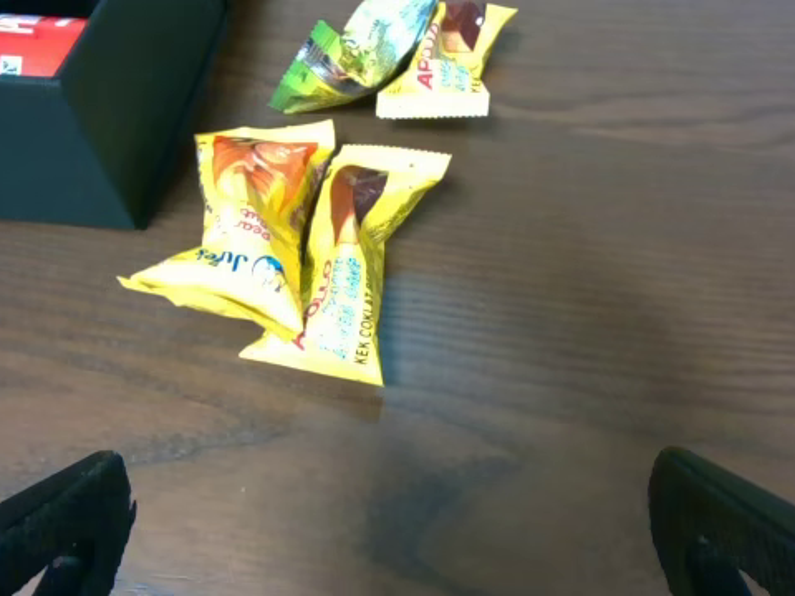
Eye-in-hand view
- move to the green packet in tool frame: Left 19 millimeters, up 65 millimeters and forward 208 millimeters
